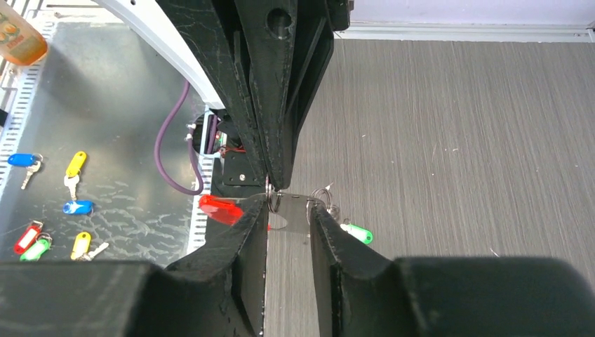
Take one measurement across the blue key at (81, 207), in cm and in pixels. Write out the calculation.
Physical span ~ 5.0 cm
Edges: (63, 207), (92, 207)
Span in the image = 92 - 63 = 29 px
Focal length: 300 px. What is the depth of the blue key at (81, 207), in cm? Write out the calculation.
Distance from the camera = focal length * physical span / span in the image = 300 * 5.0 / 29 = 51.7 cm
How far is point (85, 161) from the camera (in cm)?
53.9
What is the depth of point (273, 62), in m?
0.105
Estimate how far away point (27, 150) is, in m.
0.546
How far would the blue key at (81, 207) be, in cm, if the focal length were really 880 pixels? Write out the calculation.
Distance from the camera = focal length * physical span / span in the image = 880 * 5.0 / 29 = 151.7 cm
